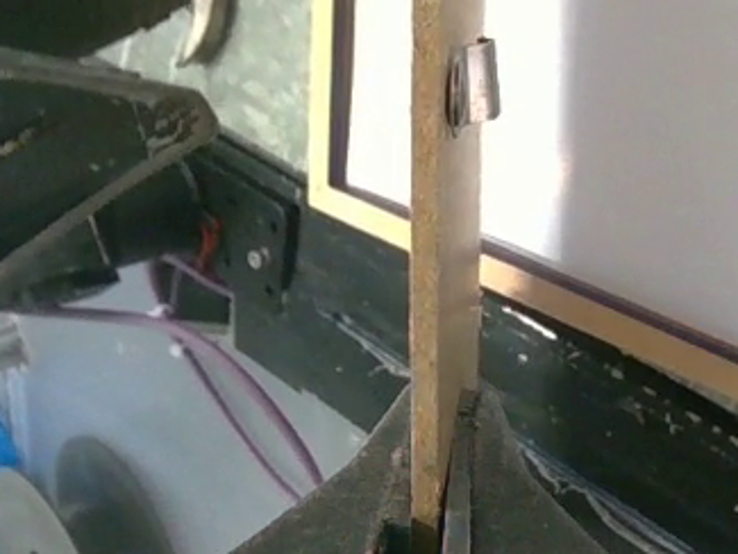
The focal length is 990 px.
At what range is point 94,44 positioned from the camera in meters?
0.32

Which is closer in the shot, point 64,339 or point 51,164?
point 51,164

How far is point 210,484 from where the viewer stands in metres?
0.71

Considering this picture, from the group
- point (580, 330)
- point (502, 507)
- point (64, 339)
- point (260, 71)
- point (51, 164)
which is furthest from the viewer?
point (64, 339)

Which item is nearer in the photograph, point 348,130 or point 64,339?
point 348,130

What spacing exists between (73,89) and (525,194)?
0.772ft

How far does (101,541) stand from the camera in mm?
878

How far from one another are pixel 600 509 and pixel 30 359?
0.61 meters

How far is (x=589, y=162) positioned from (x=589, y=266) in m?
0.04

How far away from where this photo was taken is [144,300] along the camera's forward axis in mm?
711

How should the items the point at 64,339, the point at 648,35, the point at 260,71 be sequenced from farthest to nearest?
the point at 64,339, the point at 260,71, the point at 648,35

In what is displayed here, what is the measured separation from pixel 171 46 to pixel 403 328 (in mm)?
235

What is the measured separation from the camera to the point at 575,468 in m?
0.45

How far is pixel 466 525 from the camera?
9.0 cm

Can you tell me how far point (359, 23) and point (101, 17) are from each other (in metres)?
0.18

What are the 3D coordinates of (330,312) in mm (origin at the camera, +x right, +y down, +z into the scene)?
(-20, 20, 551)

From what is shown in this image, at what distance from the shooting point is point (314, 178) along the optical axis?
507 mm

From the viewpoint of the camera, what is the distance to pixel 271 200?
0.56m

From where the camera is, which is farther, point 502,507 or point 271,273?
point 271,273

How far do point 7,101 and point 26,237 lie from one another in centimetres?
3.4

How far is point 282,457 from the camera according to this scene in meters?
0.63

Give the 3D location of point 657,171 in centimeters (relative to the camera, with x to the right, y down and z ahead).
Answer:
(11.2, -4.1, 37.3)

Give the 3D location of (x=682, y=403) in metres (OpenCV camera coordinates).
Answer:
(0.129, 0.052, 0.393)
